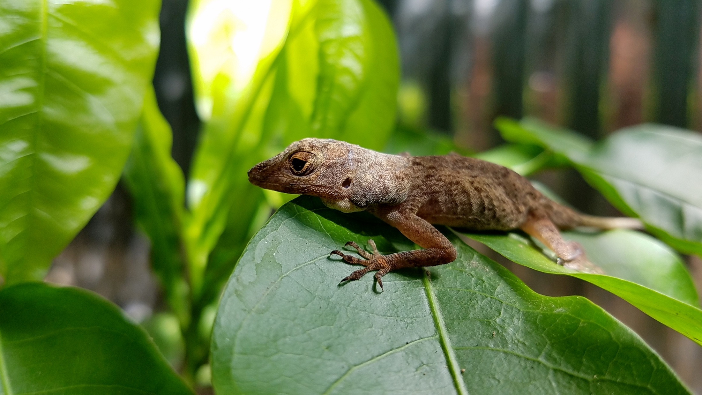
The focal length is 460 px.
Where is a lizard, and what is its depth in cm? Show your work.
Position in the image: (425, 199)
Opposite edges: (250, 168), (638, 227)
Size in pixels = sqrt((638 - 250)**2 + (227 - 168)**2) = 392 px
True size ~ 5.5 cm
Distance from the camera = focal length * true size / size in pixels = 460 * 5.5 / 392 = 6.5 cm
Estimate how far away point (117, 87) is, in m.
0.050
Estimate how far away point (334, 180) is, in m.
0.059
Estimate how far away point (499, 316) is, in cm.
4.7
